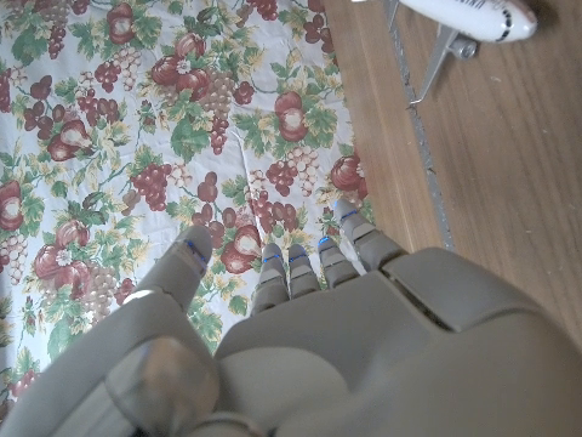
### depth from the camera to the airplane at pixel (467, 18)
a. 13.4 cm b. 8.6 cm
a. 13.4 cm

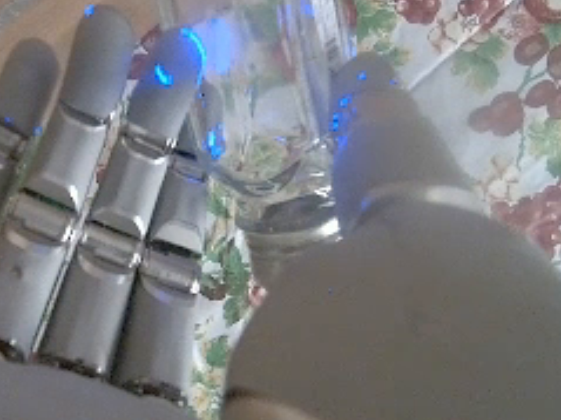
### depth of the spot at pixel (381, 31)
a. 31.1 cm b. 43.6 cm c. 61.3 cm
c. 61.3 cm

